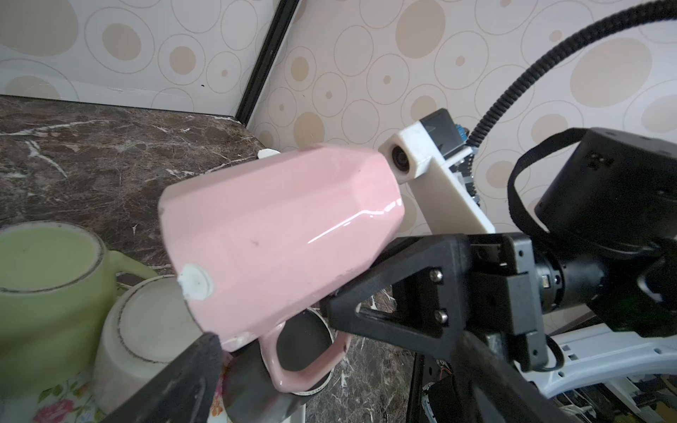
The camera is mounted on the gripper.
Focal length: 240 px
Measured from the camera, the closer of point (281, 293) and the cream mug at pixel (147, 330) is point (281, 293).
